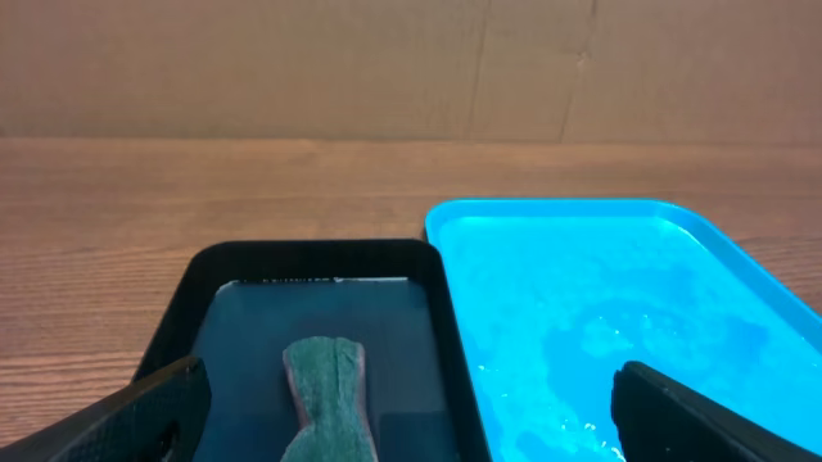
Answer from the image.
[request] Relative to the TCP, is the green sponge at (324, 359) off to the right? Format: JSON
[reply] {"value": false}
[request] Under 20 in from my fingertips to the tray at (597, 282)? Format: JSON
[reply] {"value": true}
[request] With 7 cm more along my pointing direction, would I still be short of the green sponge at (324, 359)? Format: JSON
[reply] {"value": true}
